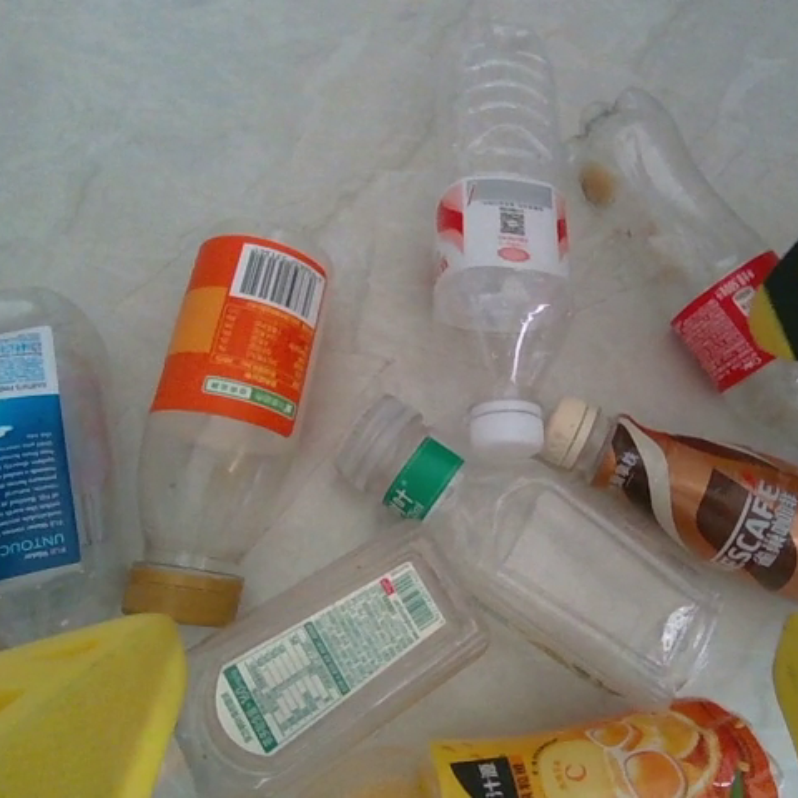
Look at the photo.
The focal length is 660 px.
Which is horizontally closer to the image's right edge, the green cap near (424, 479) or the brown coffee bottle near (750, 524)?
the brown coffee bottle
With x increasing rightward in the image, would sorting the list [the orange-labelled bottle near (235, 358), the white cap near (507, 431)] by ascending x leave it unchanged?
yes
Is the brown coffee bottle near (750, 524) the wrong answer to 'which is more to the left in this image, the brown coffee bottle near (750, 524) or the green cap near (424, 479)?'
yes
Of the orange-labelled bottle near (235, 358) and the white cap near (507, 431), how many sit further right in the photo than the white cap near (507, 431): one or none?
none
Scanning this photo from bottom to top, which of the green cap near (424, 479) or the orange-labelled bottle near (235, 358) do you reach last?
the orange-labelled bottle
